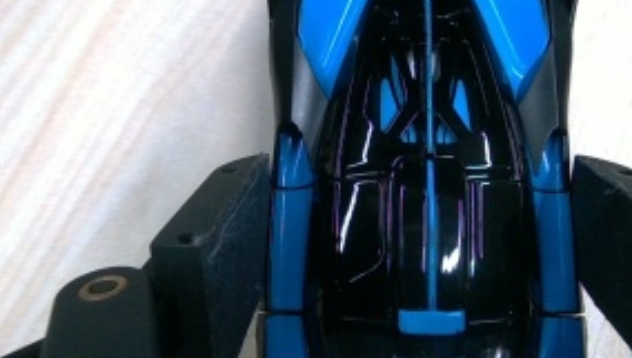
Q: Given pixel column 595, row 70 and pixel column 430, row 34, return the one farther from the camera.
A: pixel column 595, row 70
Q: Based on this photo, what's the distance between pixel column 581, row 219 and pixel column 595, row 70 in millimeters?
A: 64
Q: Range to pixel column 501, row 239 in millimeters?
A: 77
Q: Pixel column 168, row 199 or pixel column 581, row 219, farther from camera?
A: pixel column 168, row 199
Q: Distance between pixel column 501, row 239 and pixel column 430, row 34 please
Report lengths in millimeters.
A: 38
Q: Quick check: how far is pixel column 621, row 243 from pixel column 423, row 152 in millimeters?
A: 35
Q: So is pixel column 621, row 243 further from the camera than 30 mm, would you say? Reply YES or NO.
A: YES.
